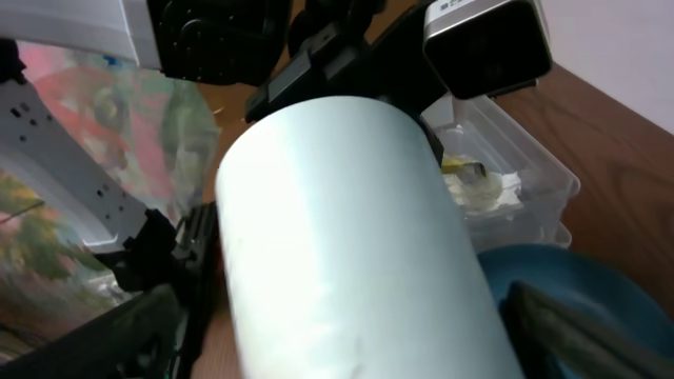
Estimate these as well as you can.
the point at (341,156) range from camera - 0.08 meters
the point at (156,201) distance from viewpoint - 1.09 meters
the point at (308,176) depth (from camera) - 0.08 meters
the point at (599,30) vs the point at (565,170) farther - the point at (599,30)
range to the point at (575,77) - 0.67 meters
lens-to-point at (463,339) distance - 0.06 meters
the point at (463,339)–the point at (308,176) distance - 0.05 meters
